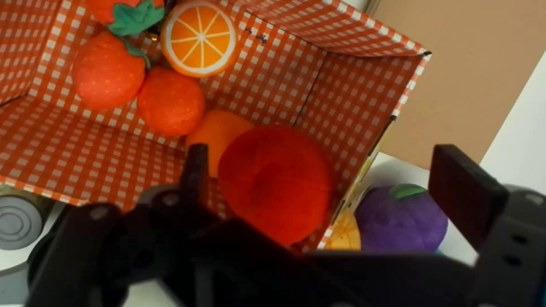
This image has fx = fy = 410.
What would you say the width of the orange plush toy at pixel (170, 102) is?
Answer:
4.8 centimeters
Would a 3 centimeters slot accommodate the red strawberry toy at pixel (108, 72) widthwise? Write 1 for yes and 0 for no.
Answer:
0
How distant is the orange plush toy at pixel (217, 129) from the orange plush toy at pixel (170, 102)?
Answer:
4.4 centimeters
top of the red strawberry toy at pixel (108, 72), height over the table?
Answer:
5.9 centimeters
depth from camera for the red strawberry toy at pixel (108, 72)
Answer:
27.1 centimeters
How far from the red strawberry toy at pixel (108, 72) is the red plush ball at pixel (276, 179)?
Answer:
12.9 centimeters
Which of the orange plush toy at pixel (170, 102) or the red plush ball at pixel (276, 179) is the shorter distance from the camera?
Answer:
the red plush ball
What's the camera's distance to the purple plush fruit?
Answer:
34.9 centimeters
